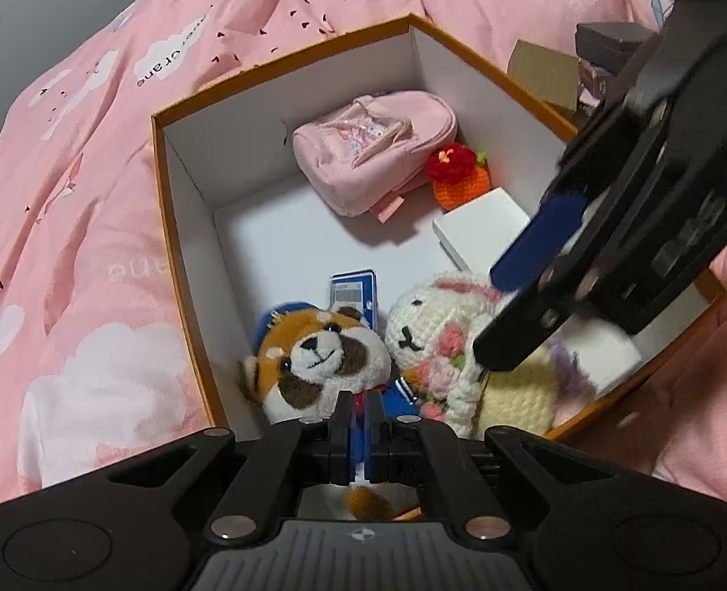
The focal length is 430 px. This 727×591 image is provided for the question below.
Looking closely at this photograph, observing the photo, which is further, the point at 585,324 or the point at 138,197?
the point at 138,197

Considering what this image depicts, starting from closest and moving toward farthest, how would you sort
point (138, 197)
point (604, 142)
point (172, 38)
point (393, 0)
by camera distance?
point (604, 142) < point (138, 197) < point (393, 0) < point (172, 38)

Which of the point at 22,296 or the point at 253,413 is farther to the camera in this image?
the point at 22,296

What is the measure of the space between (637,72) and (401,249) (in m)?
0.205

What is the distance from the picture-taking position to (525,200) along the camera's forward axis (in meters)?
0.277

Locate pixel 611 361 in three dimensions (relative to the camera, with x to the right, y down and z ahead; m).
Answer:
(0.143, 0.038, 0.218)

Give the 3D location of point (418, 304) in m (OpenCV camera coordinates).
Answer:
(0.030, 0.005, 0.232)

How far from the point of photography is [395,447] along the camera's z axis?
10.7 centimetres

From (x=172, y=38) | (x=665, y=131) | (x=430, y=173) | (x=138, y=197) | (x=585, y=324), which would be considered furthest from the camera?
(x=172, y=38)

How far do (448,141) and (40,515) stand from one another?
0.318 m

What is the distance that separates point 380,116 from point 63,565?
12.47 inches

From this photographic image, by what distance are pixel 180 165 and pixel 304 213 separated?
0.108 meters

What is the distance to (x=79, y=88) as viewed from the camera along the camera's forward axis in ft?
2.075

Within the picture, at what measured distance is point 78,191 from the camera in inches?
15.47

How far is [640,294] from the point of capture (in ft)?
0.290

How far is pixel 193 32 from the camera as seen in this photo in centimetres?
54.5

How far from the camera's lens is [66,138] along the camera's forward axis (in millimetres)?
524

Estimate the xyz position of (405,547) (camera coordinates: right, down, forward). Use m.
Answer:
(0.006, 0.037, 0.055)

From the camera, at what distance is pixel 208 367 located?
0.585ft

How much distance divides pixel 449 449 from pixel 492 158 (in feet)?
0.833

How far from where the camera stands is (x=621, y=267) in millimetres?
88

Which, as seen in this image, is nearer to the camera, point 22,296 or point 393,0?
point 22,296

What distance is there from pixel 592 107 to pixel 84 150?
2.049 ft
